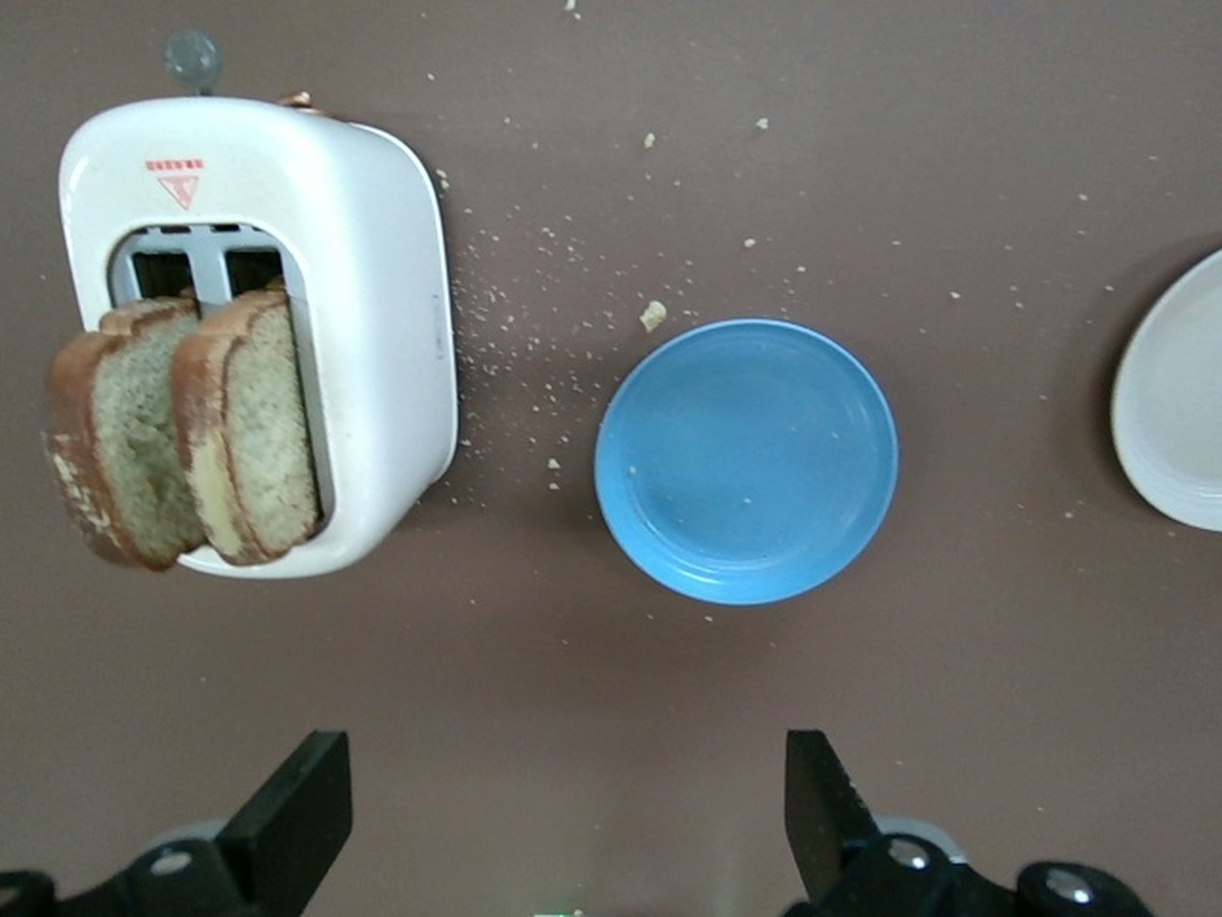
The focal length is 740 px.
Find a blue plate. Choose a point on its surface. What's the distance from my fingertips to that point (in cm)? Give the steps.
Where the fingertips would meet: at (571, 746), depth ≈ 16.4 cm
Blue plate: at (749, 449), depth ≈ 50.3 cm
Ahead = object depth - fingertip depth = 50.3 - 16.4 = 33.9 cm
Right of the fingertips ≈ 10.0 cm
Down from the fingertips ≈ -7.4 cm
Distance = sqrt(ahead^2 + right^2 + down^2) = sqrt(33.9^2 + 10.0^2 + (-7.4)^2) = 36.1 cm
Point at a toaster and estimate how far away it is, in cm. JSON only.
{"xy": [214, 195], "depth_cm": 31.0}
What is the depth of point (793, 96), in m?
0.437
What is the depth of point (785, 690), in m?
0.569
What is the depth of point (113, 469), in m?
0.283
